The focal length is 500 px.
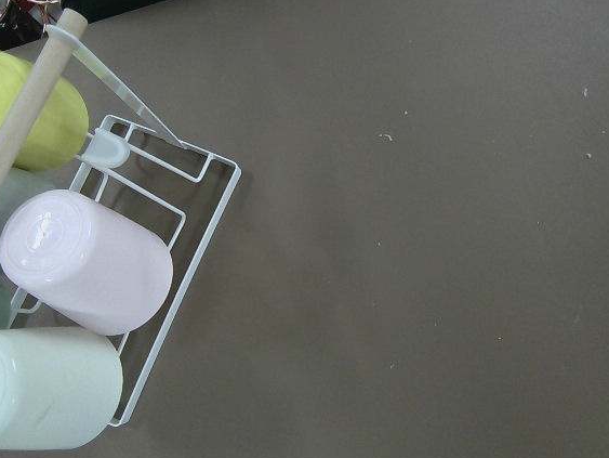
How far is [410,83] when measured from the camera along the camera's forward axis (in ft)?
1.414

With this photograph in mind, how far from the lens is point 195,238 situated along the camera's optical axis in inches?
16.69

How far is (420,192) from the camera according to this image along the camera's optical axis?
0.411 meters

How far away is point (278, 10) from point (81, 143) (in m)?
0.216

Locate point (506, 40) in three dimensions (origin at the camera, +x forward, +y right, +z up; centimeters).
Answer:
(42.9, 17.3, 16.1)

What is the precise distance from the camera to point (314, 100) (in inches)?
17.25

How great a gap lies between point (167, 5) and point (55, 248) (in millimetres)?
307

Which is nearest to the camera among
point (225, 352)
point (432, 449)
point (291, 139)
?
point (432, 449)

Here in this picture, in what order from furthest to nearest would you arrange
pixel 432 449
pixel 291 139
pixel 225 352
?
pixel 291 139 → pixel 225 352 → pixel 432 449

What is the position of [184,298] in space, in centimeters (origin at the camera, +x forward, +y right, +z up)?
(41.6, -9.9, -5.7)

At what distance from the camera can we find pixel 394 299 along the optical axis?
396 mm

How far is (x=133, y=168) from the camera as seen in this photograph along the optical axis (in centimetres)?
44.4

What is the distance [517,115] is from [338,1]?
0.188 meters

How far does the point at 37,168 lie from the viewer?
13.84 inches

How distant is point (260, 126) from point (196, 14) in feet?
0.428

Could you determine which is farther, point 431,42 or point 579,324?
point 431,42

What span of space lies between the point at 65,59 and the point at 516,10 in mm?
365

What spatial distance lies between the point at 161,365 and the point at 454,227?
260 mm

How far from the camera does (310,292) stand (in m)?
0.405

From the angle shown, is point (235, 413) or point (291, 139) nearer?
point (235, 413)

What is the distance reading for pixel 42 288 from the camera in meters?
0.264

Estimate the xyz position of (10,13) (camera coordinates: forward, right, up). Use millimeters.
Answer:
(496, -292, 214)

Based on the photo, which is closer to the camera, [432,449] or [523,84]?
[432,449]
